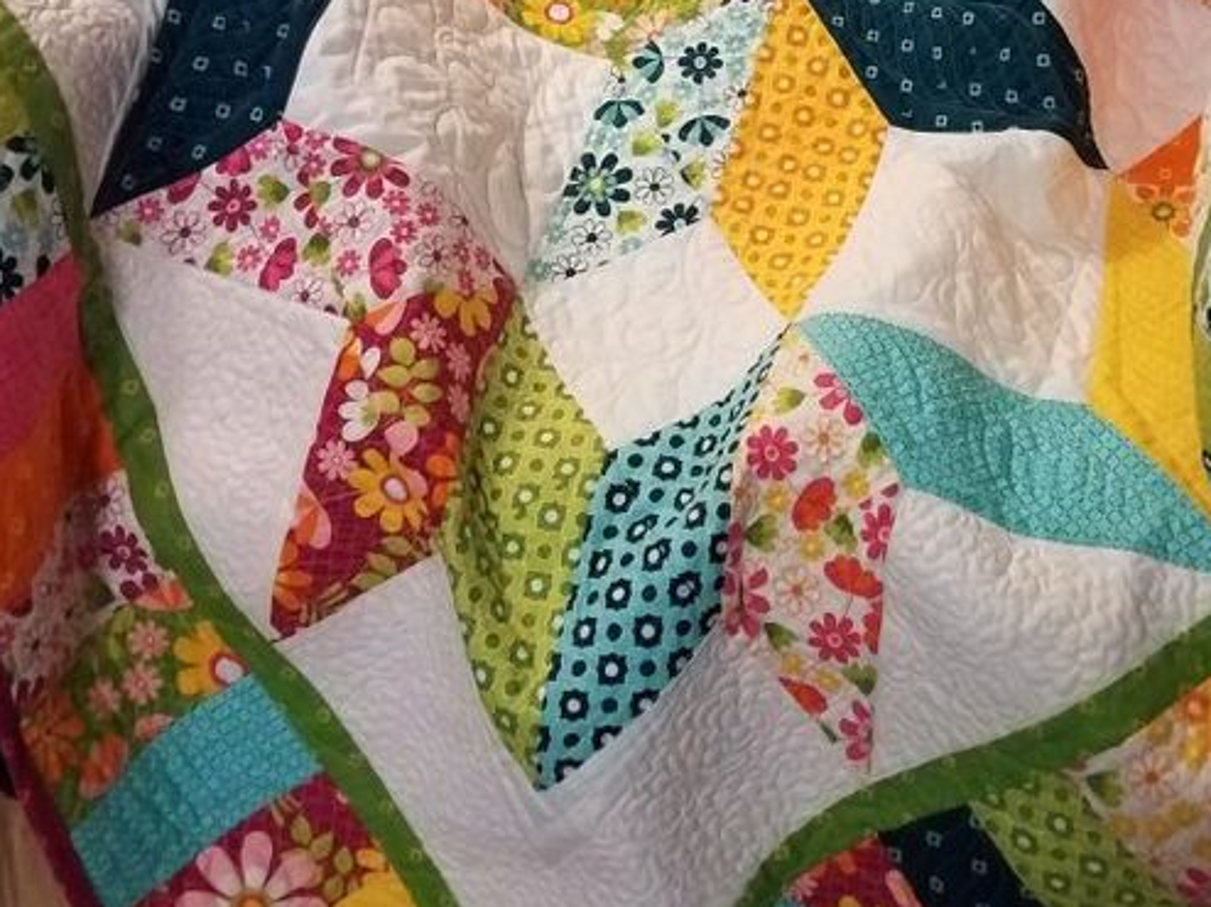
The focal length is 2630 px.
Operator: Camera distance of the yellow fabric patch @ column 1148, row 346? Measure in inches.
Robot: 55.3 inches
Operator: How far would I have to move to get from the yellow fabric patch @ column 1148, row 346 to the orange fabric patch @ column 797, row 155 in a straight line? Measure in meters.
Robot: 0.245 meters
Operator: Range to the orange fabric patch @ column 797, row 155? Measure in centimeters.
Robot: 152.4 centimeters
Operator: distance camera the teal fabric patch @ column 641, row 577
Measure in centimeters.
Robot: 133.1 centimeters
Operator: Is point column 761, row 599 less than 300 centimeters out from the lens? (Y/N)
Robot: Y
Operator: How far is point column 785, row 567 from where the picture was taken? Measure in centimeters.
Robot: 133.4 centimeters
